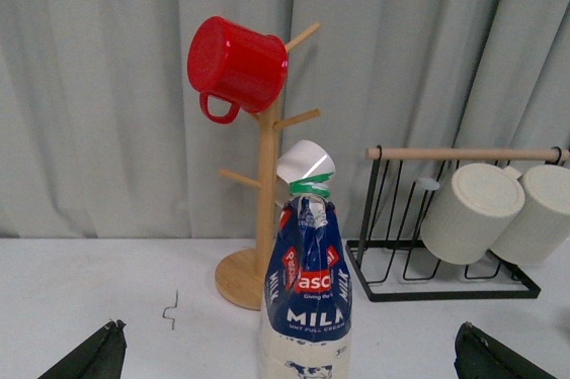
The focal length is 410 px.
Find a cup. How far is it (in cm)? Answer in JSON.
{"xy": [238, 65], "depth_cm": 34.6}
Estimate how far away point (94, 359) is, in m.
0.083
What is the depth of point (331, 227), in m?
0.292
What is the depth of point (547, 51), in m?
0.466
